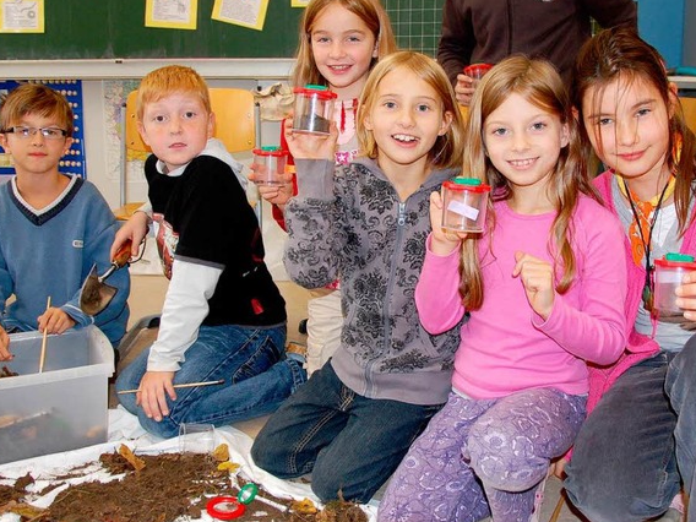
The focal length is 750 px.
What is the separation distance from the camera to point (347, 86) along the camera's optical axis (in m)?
2.36

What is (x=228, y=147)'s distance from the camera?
3.33m

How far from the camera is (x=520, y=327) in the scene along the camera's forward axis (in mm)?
1737

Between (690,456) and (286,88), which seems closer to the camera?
(690,456)

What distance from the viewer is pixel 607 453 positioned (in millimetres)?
1561

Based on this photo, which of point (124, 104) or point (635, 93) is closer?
point (635, 93)

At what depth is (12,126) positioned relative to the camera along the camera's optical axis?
2.55m

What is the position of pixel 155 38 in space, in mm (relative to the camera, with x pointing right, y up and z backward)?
(-1085, 1251, -4206)

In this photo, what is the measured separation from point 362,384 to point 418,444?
257mm

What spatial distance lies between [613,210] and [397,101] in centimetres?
59

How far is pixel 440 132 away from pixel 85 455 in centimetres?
129

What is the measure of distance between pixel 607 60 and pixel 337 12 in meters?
0.92

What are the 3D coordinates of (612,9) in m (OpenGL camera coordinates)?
(1.12, 1.07, -3.16)

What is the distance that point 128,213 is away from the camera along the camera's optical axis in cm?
345

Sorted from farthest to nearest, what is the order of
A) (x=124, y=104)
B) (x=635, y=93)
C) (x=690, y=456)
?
(x=124, y=104), (x=635, y=93), (x=690, y=456)

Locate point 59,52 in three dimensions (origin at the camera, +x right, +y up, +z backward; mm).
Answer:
(-1636, 1185, -4248)

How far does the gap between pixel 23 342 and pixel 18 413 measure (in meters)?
0.39

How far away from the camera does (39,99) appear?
2562 mm

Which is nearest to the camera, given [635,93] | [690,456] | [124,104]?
[690,456]

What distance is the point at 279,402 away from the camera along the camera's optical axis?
2388mm

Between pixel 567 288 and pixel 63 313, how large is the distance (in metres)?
1.52

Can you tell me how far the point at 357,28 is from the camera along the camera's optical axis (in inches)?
90.1
